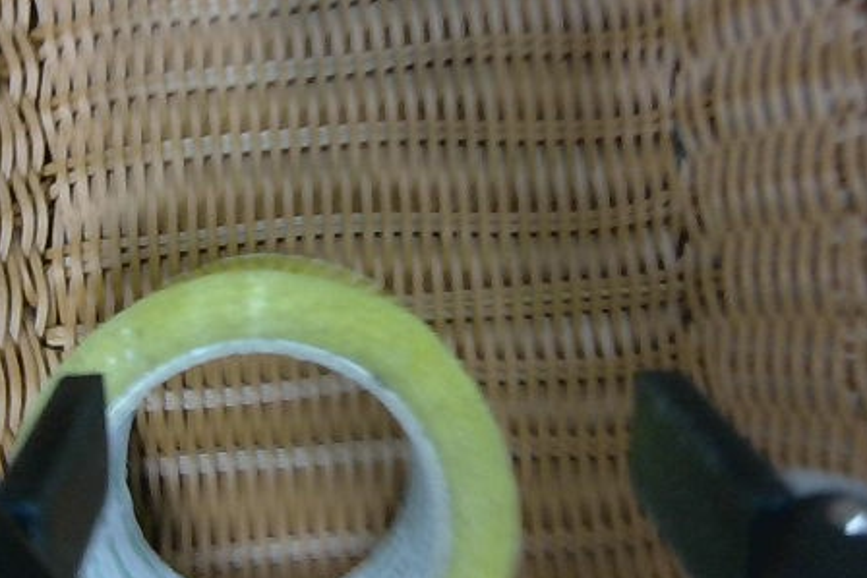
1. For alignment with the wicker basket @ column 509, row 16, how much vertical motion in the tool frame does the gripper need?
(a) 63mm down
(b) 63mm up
b
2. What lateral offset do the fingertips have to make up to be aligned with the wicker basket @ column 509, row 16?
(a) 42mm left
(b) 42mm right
b
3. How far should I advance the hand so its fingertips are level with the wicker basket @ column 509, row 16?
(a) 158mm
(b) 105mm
b
